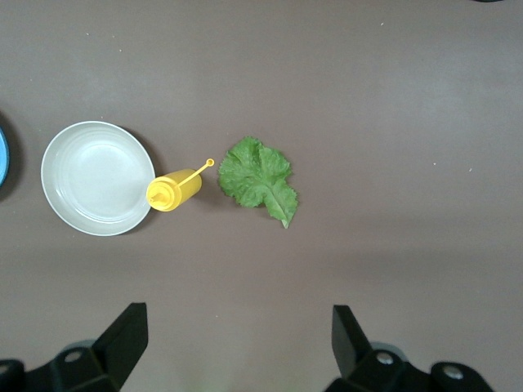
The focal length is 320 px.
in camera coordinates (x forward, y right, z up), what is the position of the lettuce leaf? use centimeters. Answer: 54.4, -1.7, 4.4
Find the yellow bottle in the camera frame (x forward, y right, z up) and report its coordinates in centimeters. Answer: 41.1, -12.2, 1.0
